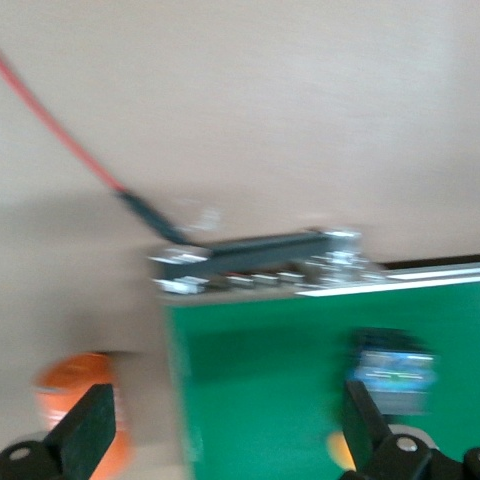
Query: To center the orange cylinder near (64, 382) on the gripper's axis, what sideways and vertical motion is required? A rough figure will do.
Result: Move 12 cm to the left and 4 cm down.
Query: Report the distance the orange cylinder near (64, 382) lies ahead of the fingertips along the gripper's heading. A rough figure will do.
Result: Roughly 9 cm ahead of the tips.
